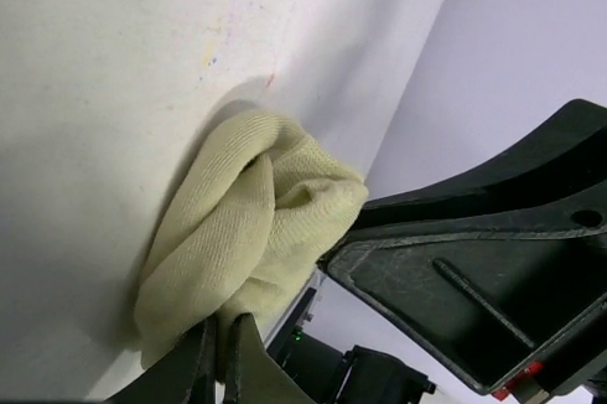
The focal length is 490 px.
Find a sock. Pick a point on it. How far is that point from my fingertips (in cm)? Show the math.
Where the fingertips would meet: pixel (229, 319), depth ~ 14.9 cm
Sock: pixel (250, 221), depth ~ 12.3 cm
Forward = object depth - fingertip depth = 12.3 - 14.9 = -2.6 cm
Right of the fingertips ~ 0.7 cm
Down from the fingertips ~ -2.8 cm
Total distance = sqrt(forward**2 + right**2 + down**2) = sqrt((-2.6)**2 + 0.7**2 + (-2.8)**2) = 3.9 cm
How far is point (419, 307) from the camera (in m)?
0.16
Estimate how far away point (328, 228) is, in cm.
13.4
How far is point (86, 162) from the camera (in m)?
0.09
